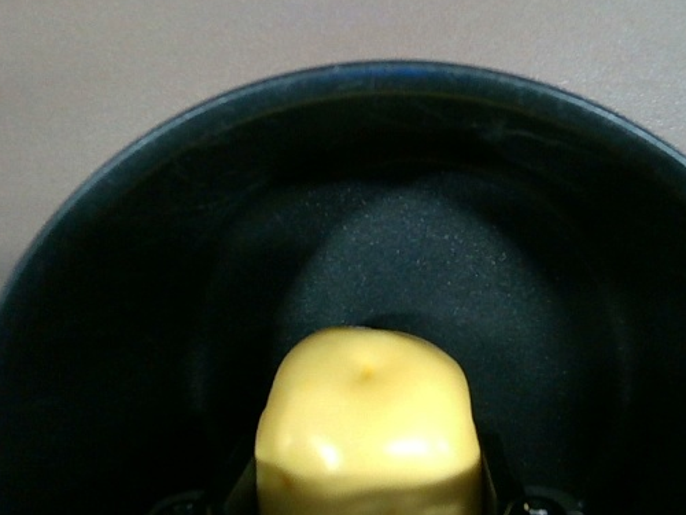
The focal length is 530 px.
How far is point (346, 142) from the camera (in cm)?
14.1
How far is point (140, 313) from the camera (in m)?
0.145
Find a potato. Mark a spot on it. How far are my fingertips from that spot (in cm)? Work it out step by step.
Where the fingertips would meet: pixel (373, 455), depth ≈ 16.4 cm
Potato: pixel (368, 459), depth ≈ 13.3 cm
Ahead = object depth - fingertip depth = 13.3 - 16.4 = -3.1 cm
Right of the fingertips ≈ 0.1 cm
Down from the fingertips ≈ -1.0 cm
Distance = sqrt(ahead^2 + right^2 + down^2) = sqrt((-3.1)^2 + 0.1^2 + (-1.0)^2) = 3.3 cm
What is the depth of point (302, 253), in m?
0.177
